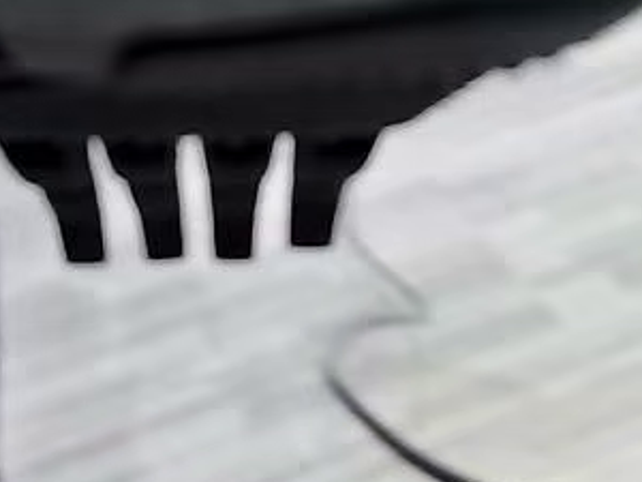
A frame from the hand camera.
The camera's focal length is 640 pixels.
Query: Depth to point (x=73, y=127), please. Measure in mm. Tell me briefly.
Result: In camera coordinates, point (x=73, y=127) has a depth of 70 mm.
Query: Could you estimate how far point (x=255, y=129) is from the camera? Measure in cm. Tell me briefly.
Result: Point (x=255, y=129) lies at roughly 7.6 cm from the camera.
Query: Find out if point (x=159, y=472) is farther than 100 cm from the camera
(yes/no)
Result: no
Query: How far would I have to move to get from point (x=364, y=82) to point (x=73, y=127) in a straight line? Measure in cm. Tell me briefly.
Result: The segment joining point (x=364, y=82) and point (x=73, y=127) has a length of 3.2 cm.
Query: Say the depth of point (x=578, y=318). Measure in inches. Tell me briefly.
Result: The distance from the camera to point (x=578, y=318) is 28.9 in.
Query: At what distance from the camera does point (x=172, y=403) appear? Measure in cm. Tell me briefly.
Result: The distance from the camera to point (x=172, y=403) is 61.0 cm.
